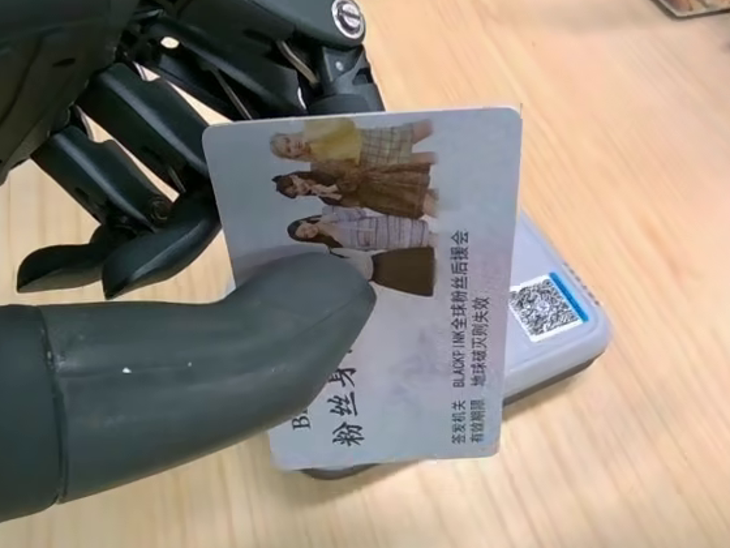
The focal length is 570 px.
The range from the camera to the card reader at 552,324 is 7.9 in.
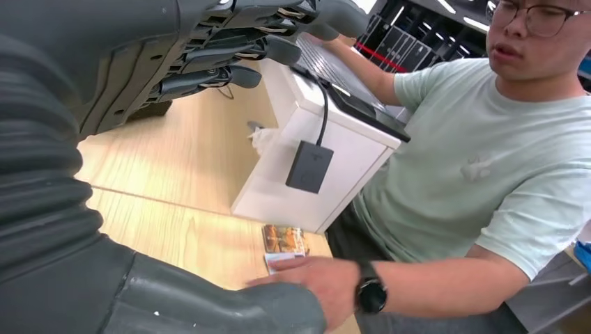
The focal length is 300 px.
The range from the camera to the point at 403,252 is 27.1 in.
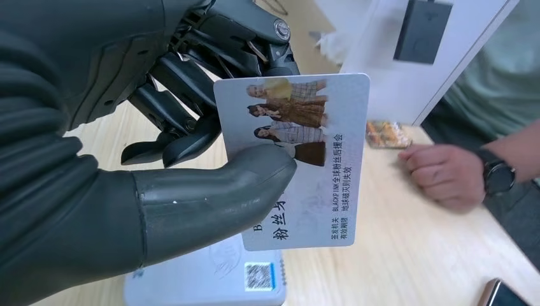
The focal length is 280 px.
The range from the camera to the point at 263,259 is 9.4 in.
